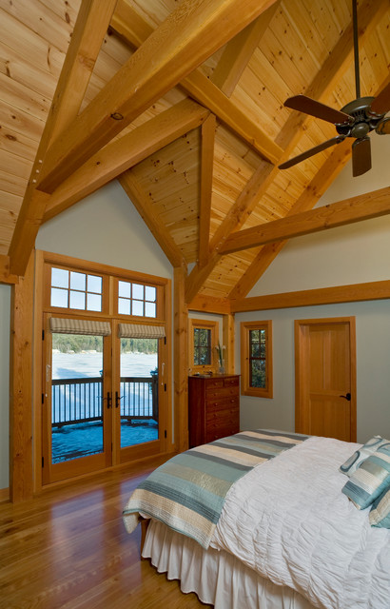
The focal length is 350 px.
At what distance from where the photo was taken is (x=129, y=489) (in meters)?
3.66

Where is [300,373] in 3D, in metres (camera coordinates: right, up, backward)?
(1.55, -1.02, -5.17)

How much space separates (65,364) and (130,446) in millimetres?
1426

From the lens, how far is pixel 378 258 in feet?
15.0

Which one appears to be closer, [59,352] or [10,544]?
[10,544]

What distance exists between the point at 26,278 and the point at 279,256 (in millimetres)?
3682

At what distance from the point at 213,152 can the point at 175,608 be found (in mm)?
3797

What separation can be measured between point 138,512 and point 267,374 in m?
3.59

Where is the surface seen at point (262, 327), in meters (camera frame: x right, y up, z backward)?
(1.11, -0.38, -5.78)

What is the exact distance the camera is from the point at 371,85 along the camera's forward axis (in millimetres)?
4551

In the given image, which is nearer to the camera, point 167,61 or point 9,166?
point 167,61

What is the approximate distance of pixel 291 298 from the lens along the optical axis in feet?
17.4

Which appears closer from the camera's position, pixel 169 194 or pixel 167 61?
pixel 167 61

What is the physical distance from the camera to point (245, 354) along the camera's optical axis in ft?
19.6

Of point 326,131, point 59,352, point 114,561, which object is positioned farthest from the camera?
point 326,131

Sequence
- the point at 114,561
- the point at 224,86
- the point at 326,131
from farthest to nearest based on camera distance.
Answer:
the point at 326,131 > the point at 224,86 > the point at 114,561

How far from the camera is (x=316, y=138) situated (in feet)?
15.2

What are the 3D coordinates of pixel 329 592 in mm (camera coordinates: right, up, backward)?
(568, -1215, -1479)

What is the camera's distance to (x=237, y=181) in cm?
436

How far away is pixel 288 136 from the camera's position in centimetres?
414

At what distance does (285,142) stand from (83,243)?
8.79 ft

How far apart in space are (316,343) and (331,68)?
343 centimetres

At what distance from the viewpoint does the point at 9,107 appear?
96.7 inches
